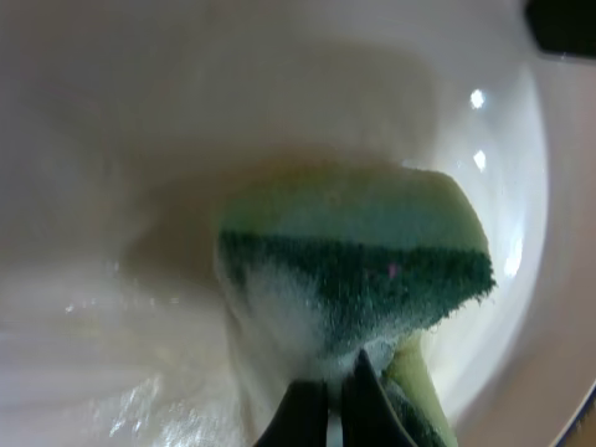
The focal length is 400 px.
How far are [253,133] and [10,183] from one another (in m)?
0.044

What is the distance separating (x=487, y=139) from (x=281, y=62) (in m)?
0.060

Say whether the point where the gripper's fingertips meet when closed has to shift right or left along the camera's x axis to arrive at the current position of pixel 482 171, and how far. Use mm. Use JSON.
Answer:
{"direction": "right", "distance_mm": 43}

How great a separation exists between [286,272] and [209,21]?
0.160 feet

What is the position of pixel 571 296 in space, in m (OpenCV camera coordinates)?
(0.098, 0.026, 0.135)

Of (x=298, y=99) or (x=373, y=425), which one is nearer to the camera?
(x=373, y=425)

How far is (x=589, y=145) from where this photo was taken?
11.7 cm

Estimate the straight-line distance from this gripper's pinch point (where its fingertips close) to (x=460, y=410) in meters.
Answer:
0.070

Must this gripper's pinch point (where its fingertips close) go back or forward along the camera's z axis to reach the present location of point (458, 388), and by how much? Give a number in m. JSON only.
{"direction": "forward", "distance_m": 0.037}

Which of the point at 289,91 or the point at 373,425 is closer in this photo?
the point at 373,425

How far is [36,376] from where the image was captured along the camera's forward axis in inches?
3.49

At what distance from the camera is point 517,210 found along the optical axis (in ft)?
0.381

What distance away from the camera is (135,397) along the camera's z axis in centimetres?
9.7

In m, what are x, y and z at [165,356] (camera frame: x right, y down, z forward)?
(-0.029, 0.030, 0.094)

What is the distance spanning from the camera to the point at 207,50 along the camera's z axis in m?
0.077

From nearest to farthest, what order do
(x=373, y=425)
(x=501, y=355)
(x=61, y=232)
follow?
(x=373, y=425)
(x=61, y=232)
(x=501, y=355)

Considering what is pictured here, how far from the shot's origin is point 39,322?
85mm

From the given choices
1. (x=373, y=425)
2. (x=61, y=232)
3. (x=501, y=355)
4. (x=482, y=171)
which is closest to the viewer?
(x=373, y=425)

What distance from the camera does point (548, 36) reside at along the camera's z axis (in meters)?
0.094

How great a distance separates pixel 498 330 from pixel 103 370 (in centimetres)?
11.6

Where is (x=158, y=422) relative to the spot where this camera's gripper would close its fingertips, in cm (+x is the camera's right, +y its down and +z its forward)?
(-4.2, 1.4, 0.6)

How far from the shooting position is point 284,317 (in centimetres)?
7.7

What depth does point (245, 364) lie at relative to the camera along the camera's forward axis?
0.094 metres

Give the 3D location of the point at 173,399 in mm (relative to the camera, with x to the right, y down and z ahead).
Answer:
(-30, 42, 99)

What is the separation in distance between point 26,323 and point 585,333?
169 millimetres

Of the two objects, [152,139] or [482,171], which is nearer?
[152,139]

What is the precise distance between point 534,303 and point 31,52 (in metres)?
0.151
